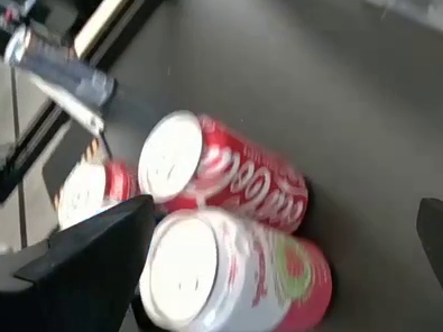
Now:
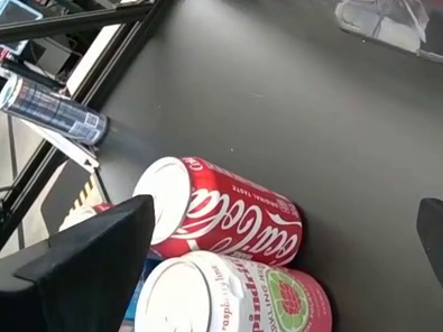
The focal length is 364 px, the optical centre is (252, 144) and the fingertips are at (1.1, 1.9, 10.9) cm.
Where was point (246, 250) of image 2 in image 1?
[253, 212]
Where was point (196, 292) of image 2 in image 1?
[205, 247]
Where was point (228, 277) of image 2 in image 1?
[235, 236]
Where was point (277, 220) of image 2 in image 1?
[285, 187]
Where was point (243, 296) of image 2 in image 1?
[250, 256]
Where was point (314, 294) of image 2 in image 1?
[317, 262]
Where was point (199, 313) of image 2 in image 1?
[205, 267]
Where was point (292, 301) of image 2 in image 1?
[296, 266]
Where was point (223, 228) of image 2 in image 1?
[232, 189]
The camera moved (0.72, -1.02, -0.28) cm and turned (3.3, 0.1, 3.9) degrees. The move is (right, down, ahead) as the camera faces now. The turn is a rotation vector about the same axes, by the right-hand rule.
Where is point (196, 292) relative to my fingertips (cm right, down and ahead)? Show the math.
Same point in image 1: (205, 247)
Lens distortion: small
Corrected for the turn = (205, 247) rotated by (-3.3, -0.1, -3.9) degrees = (211, 273)
Shift in y = 273 − 292 = -19 px
Pixels from centre = 273 − 144 = 129 px
Depth = (focal length × move down − pixels from centre × move ahead) ÷ shift = (364 × (-1.02) − 129 × (-0.28)) ÷ (-19) = (-371.28 − (-36.12)) ÷ (-19) = -335.16 ÷ (-19) = 17.6 cm
Right of the camera = (x − centre x) × depth ÷ focal length = (196 − 252) × 17.6 ÷ 364 = -2.7 cm
Down from the camera = (y − centre y) × depth ÷ focal length = (292 − 144) × 17.6 ÷ 364 = 7.2 cm
From the fingertips = (right, down, depth) − fingertips = (-2.7, 7.2, 17.6) − (1.1, 1.9, 10.9) = (-3.8, 5.3, 6.7) cm
Would closing now pinch that exact spot? no
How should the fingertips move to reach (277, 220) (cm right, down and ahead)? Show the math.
Same point in image 1: (285, 187)
Lens distortion: small
Corrected for the turn = (285, 187) rotated by (-3.3, -0.1, -3.9) degrees = (288, 206)
Shift in y = 206 − 220 = -14 px
Pixels from centre = 206 − 144 = 62 px
Depth = (focal length × move down − pixels from centre × move ahead) ÷ shift = (364 × (-1.02) − 62 × (-0.28)) ÷ (-14) = (-371.28 − (-17.36)) ÷ (-14) = -353.92 ÷ (-14) = 25.3 cm
Right of the camera = (x − centre x) × depth ÷ focal length = (277 − 252) × 25.3 ÷ 364 = 1.7 cm
Down from the camera = (y − centre y) × depth ÷ focal length = (220 − 144) × 25.3 ÷ 364 = 5.3 cm
From the fingertips = (right, down, depth) − fingertips = (1.7, 5.3, 25.3) − (1.1, 1.9, 10.9) = (0.6, 3.4, 14.4) cm
Would closing now pinch that exact spot? no
